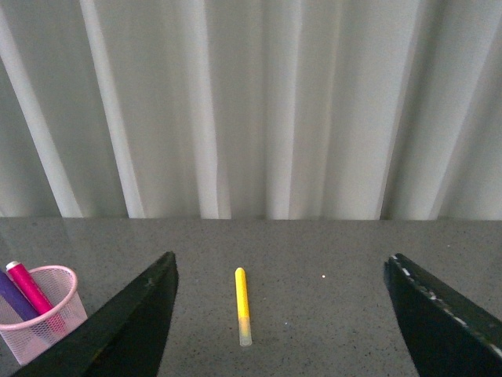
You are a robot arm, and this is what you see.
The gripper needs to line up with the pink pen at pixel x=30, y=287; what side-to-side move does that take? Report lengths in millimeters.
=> Left by 261 mm.
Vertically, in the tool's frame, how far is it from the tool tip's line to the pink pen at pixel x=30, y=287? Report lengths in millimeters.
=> Down by 202 mm.
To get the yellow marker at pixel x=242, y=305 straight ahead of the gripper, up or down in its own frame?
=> Down.
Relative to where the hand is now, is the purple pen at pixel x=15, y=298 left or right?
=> Left.
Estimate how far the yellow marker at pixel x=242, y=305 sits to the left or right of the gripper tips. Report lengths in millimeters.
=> Left by 21 mm.
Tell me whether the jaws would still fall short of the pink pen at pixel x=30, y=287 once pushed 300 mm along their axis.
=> No.
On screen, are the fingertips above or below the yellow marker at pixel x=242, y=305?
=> Above.
